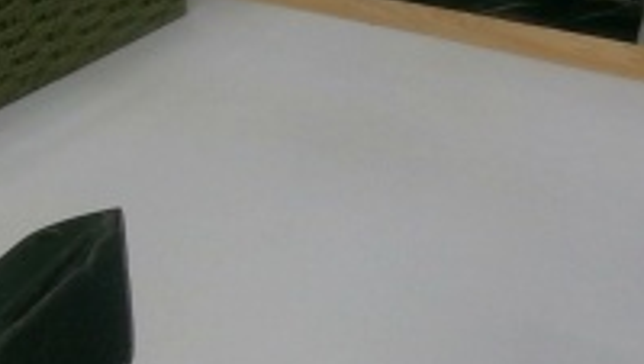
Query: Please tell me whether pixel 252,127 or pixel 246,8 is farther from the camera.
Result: The farther one is pixel 246,8.
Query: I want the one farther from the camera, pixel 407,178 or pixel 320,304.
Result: Pixel 407,178 lies farther out.
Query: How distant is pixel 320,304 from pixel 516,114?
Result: My estimate is 0.176 m.
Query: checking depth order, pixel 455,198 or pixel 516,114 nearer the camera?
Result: Pretty sure it's pixel 455,198.
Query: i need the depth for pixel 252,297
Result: 0.277 m from the camera.
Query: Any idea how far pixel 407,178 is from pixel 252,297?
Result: 0.103 m
